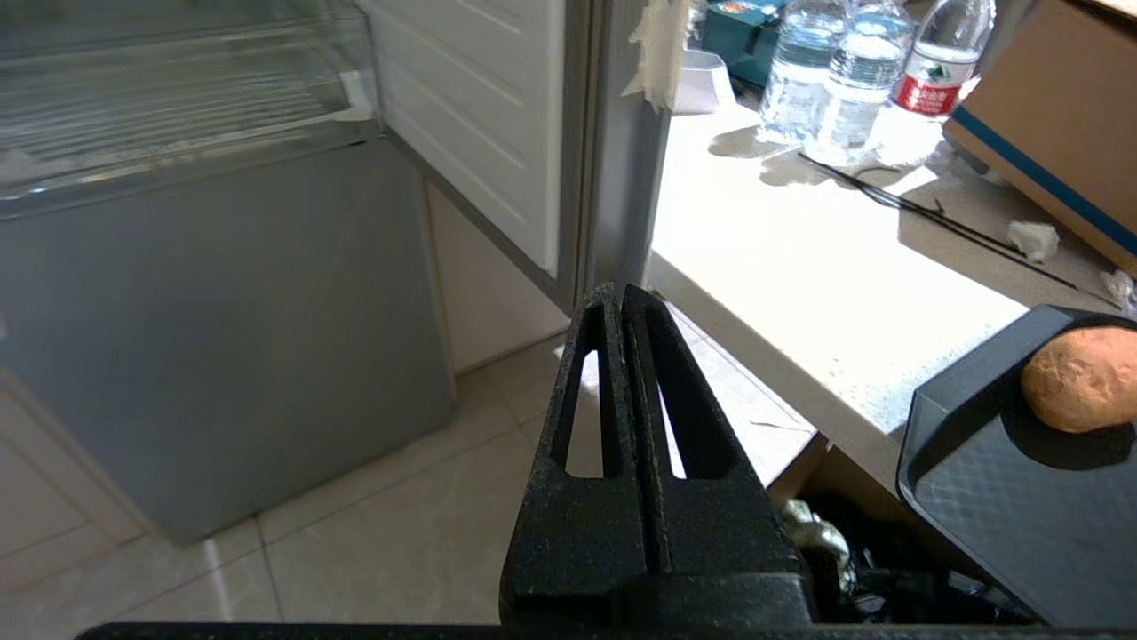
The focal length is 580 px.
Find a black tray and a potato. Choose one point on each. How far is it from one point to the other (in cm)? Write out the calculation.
Black tray: at (995, 524), depth ~ 35.6 cm
Potato: at (1078, 377), depth ~ 38.2 cm
Offset across the image ~ 11.6 cm
Depth offset = 38.2 - 35.6 = 2.6 cm
Total distance = sqrt(offset across the image**2 + depth offset**2) = sqrt(11.6**2 + 2.6**2) = 11.9 cm
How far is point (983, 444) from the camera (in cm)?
39.6
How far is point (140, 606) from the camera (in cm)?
103.8
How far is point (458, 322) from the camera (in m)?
1.239
